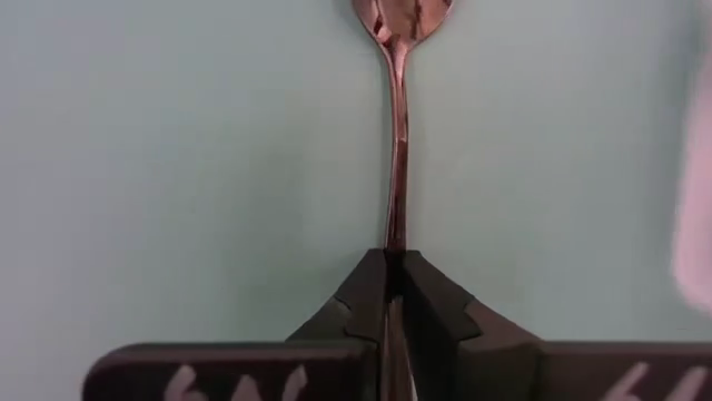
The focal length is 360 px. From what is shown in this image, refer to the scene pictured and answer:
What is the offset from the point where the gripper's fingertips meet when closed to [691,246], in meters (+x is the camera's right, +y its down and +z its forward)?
(0.093, -0.006, 0.001)

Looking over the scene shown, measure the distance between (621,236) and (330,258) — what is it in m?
0.085

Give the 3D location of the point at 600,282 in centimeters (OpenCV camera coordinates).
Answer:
(7.1, 2.3, 10.5)

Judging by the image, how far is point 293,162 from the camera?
9.4cm

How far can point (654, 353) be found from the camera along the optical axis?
35 mm

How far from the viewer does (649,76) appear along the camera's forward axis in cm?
10.0

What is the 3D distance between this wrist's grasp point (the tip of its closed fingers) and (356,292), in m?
0.034

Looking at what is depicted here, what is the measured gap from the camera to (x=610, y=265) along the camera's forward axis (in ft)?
0.345

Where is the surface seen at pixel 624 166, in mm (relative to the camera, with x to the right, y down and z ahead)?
(76, -11, 102)

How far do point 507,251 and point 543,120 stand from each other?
0.037 meters

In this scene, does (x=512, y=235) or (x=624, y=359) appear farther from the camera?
(x=512, y=235)

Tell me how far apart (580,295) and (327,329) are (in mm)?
82

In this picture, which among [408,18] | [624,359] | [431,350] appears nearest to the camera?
[624,359]

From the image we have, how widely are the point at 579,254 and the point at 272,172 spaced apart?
3.52 inches

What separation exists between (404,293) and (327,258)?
23 mm

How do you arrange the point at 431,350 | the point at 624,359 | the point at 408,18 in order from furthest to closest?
the point at 408,18 > the point at 431,350 > the point at 624,359

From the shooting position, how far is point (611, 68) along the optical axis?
0.098 meters

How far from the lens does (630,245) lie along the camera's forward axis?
10.6cm

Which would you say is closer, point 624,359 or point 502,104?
point 624,359

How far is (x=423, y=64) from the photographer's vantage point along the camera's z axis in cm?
9.2

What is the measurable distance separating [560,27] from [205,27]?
9.2 cm

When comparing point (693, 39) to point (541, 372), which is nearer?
point (541, 372)

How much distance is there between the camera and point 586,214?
0.334 ft

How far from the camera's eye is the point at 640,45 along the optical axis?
0.099 m

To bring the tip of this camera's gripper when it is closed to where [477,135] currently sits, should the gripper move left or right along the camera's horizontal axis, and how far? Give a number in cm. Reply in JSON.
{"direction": "right", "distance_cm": 2.1}

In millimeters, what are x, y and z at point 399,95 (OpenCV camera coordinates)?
(11, -29, 95)
